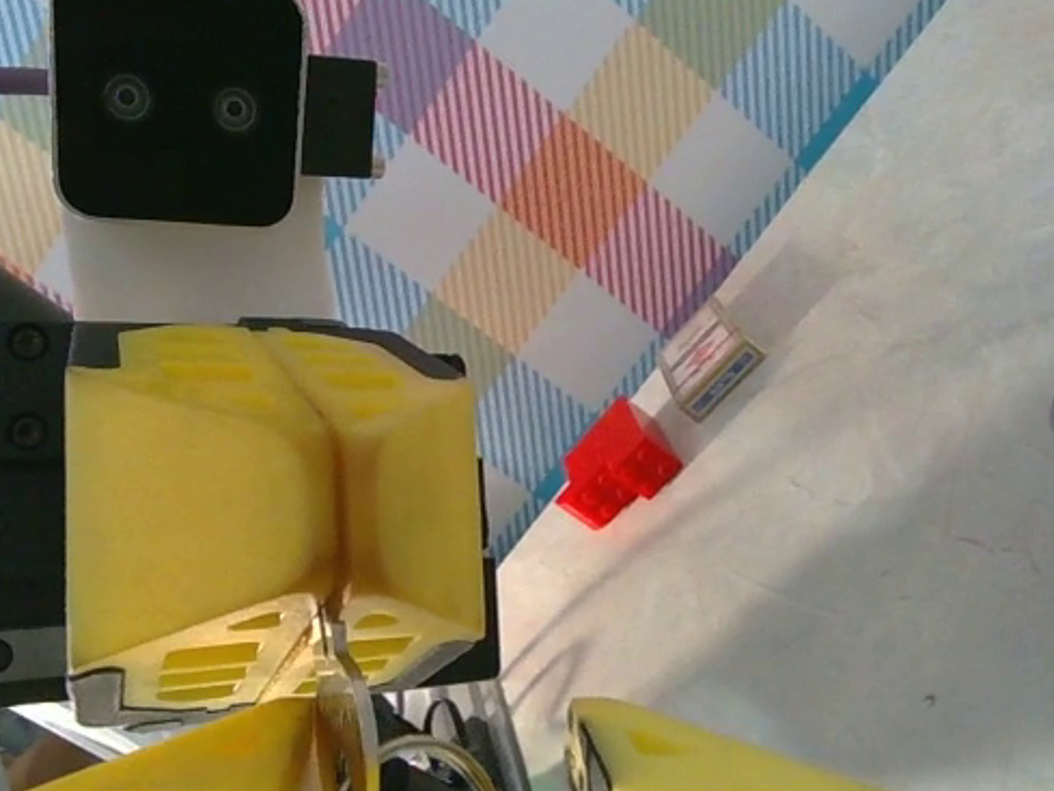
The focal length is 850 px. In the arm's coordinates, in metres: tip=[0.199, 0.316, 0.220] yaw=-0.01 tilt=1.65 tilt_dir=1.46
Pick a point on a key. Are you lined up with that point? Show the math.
Key: at (337, 705)
Where the gripper would land, going straight down: (443, 740)
Gap right in the image ≈ 0.000 m
Gap up in the image ≈ -0.004 m
Image right, in the arm's axes = (cos(yaw), sin(yaw)) = (cos(-0.01), sin(-0.01)) = (1.000, -0.010)
Image up, in the arm's axes = (-sin(yaw), cos(yaw)) = (0.010, 1.000)
Move = gap right · image right + gap up · image up = 0.000 · (1.000, -0.010) + (-0.004) · (0.010, 1.000) = (0.000, -0.004) m
Goal = tip + move = (0.199, 0.316) + (0.000, -0.004) = (0.199, 0.312) m
Length of the move = √(0.000² + (-0.004)²) = 0.004 m
Lined up (within 0.02 m)? 0.004 < 0.02, so yes
